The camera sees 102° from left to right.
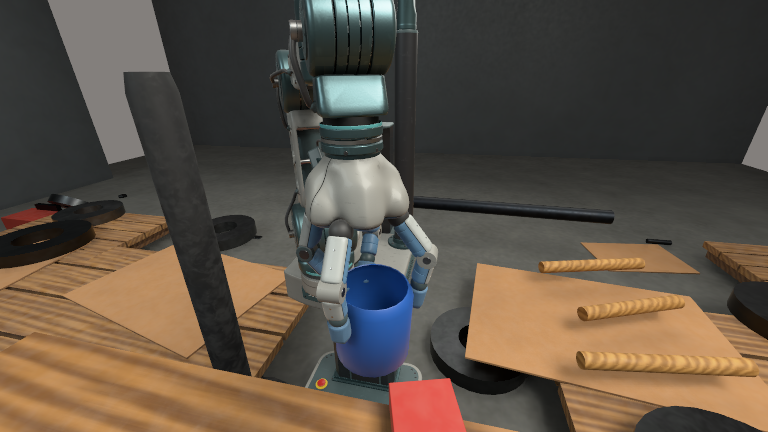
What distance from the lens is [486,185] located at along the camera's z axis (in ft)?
14.367

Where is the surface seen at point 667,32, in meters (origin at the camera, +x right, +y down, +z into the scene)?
(4.369, -2.828, 4.825)

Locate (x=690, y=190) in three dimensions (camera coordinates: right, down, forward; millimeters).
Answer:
(3991, -332, 4077)

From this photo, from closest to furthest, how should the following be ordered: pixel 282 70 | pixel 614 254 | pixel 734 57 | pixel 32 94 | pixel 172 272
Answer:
pixel 282 70 < pixel 172 272 < pixel 614 254 < pixel 32 94 < pixel 734 57

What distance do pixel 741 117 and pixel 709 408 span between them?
6.335 metres

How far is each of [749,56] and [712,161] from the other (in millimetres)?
1605

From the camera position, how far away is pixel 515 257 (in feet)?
8.572

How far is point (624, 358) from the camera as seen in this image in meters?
1.237

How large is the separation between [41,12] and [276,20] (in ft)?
10.744

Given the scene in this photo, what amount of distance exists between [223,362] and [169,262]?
1.478 meters

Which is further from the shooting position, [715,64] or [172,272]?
[715,64]

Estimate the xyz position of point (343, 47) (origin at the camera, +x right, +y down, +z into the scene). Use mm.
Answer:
(-31, -130, 241)

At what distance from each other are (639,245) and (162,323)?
360.5 centimetres

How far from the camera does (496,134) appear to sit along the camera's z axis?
19.486 ft

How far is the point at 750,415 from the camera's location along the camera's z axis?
118.4cm

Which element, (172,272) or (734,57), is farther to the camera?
(734,57)

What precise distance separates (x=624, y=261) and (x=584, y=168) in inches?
152.12

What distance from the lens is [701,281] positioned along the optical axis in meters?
2.275

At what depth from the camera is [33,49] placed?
12.906 ft

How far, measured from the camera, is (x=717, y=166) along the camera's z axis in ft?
16.831

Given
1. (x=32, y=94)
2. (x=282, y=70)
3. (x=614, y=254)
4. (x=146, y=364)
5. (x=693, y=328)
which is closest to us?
(x=282, y=70)

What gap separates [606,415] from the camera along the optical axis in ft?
3.947

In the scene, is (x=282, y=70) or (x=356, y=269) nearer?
(x=356, y=269)
